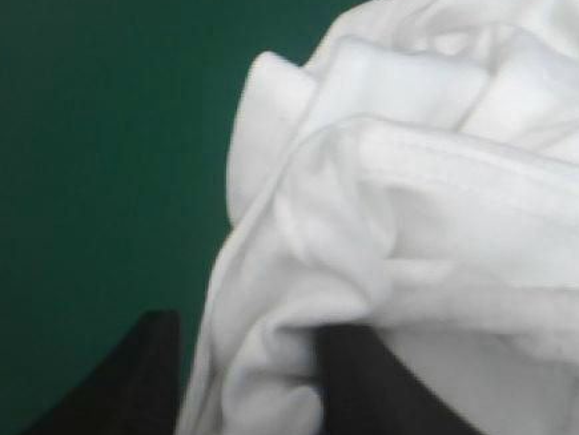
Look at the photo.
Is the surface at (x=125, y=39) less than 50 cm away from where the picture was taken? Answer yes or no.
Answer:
Yes
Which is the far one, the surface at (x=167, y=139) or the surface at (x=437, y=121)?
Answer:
The surface at (x=167, y=139)
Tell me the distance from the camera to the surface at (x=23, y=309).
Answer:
Approx. 30.9 cm
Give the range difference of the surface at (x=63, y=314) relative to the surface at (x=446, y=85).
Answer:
Approx. 15.4 cm
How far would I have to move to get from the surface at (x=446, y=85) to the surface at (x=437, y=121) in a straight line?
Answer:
Approx. 0.8 cm
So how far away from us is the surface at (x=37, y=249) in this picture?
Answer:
Approx. 31.0 cm
